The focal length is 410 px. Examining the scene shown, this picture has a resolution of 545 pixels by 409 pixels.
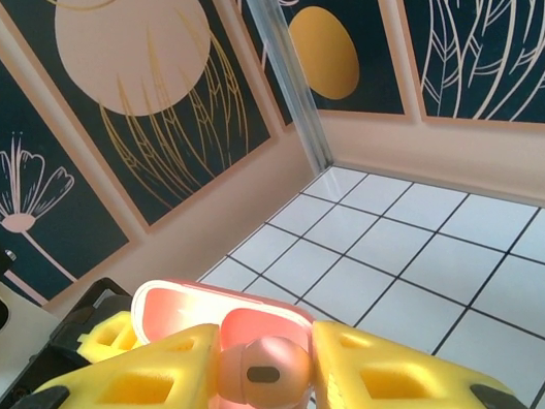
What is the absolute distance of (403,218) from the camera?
66.4 cm

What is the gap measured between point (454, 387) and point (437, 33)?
0.60 meters

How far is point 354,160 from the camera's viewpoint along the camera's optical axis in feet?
2.87

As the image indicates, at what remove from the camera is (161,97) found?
692 mm

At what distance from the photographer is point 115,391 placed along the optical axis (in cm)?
6.7

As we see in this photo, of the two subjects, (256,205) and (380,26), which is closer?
(380,26)

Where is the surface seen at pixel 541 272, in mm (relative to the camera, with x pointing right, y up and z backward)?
(322, -81, -497)

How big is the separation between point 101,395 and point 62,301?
0.69 m

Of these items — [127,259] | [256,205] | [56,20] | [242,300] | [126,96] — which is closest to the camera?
[242,300]

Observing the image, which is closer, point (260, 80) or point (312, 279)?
point (312, 279)

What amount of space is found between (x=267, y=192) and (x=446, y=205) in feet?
1.19

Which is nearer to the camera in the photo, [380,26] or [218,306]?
[218,306]

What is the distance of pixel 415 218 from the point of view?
653mm

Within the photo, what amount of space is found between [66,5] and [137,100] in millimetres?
169

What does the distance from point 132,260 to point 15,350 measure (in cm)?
58.8

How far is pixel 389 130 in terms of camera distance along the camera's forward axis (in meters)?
0.75

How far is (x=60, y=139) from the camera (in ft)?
2.00

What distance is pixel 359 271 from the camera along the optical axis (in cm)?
60.8

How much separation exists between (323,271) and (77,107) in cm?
45.6

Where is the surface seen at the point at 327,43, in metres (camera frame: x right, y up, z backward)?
(0.099, 0.288, -0.726)

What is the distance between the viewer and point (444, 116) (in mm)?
644

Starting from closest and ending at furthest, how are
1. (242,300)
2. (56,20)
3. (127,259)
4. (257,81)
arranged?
(242,300)
(56,20)
(127,259)
(257,81)

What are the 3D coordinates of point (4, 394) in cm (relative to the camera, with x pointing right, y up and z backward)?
(-10.0, -7.1, -15.0)
